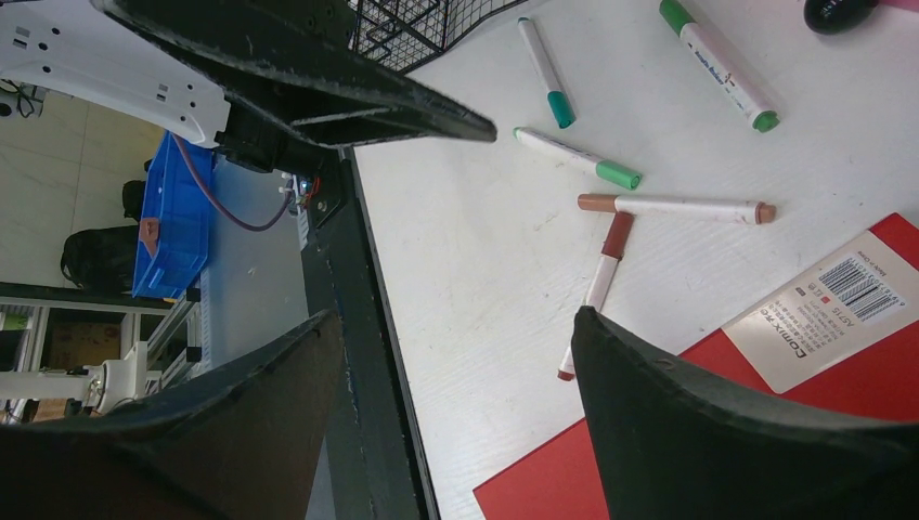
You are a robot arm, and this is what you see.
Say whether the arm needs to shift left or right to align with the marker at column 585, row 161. Going by the photo, right.
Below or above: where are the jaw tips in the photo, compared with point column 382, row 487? In the photo, the jaw tips are above point column 382, row 487.
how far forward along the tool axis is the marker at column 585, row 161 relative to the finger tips 7.8in forward.
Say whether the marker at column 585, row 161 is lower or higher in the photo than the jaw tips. The marker at column 585, row 161 is higher in the photo.
